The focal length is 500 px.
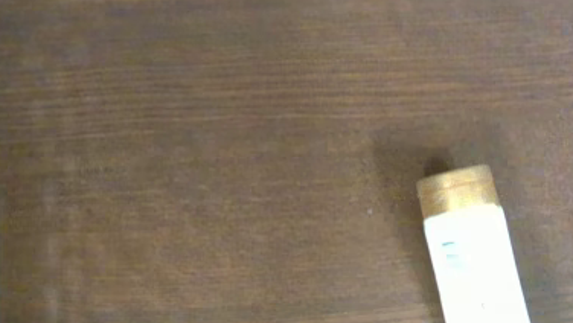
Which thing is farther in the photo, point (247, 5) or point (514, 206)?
point (247, 5)

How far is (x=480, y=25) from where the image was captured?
0.390 m

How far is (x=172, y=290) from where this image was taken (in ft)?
1.118

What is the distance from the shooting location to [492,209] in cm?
31.4

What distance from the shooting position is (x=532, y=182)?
0.365 m

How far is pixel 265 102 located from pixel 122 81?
11.0cm

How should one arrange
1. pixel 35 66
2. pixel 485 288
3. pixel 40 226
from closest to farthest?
1. pixel 485 288
2. pixel 40 226
3. pixel 35 66

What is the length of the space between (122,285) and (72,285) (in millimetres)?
36

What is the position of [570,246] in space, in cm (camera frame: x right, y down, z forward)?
(19.9, 6.0, 35.6)

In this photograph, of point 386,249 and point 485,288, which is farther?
point 386,249

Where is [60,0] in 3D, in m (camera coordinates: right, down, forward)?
(-0.179, -0.127, 0.385)

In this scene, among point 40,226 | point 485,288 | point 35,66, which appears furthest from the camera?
point 35,66

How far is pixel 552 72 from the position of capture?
0.384 m

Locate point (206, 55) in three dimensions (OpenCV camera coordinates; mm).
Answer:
(-62, -80, 379)

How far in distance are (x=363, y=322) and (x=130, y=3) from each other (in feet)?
0.973

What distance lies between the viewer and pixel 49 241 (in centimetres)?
34.5

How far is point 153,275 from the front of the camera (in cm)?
34.3

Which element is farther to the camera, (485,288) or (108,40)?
(108,40)

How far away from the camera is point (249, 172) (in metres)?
0.360

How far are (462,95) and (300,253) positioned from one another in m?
0.168

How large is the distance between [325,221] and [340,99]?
0.301 feet

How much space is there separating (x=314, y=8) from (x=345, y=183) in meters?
0.138

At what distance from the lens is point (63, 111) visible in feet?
1.201
